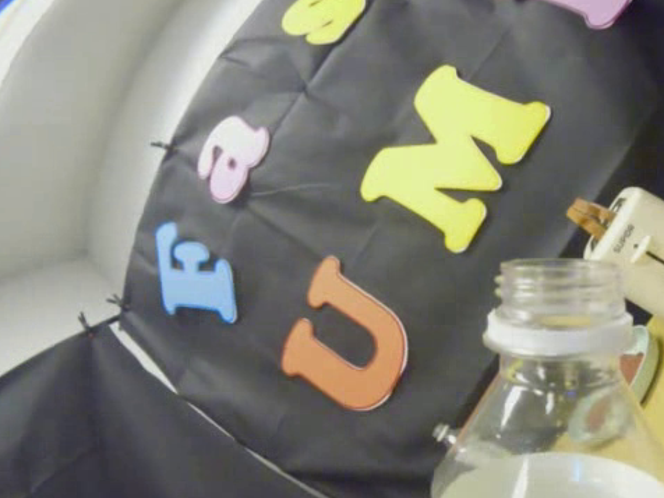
In this picture, how far from the camera is the point at 283,138 in millimetres? Reply in plain English. -> I'd estimate 973 millimeters.
Find the bottle and give the pixel. -> 557,481
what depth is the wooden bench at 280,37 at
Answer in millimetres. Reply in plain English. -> I can't find the wooden bench in this picture.
From this vantage point, how far off is the point at 257,117 in millimetres? Reply in plain English. -> 1022 millimeters.
